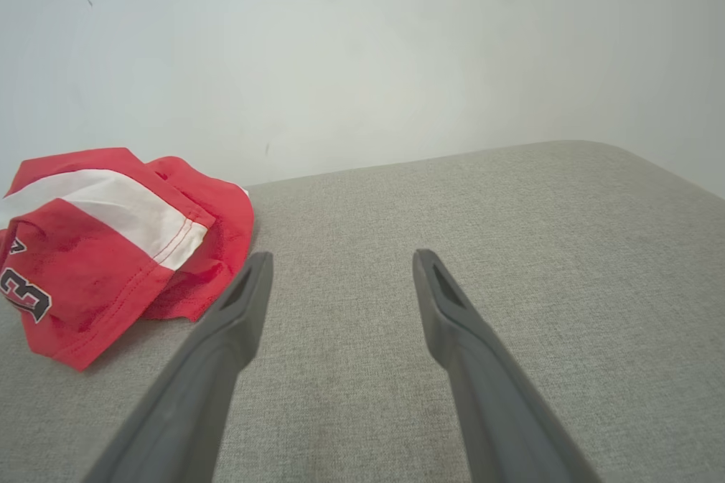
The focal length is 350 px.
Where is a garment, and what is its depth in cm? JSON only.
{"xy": [116, 243], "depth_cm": 21.8}
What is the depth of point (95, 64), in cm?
51.0
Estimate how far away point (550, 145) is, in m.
0.452
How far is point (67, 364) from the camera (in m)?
0.219
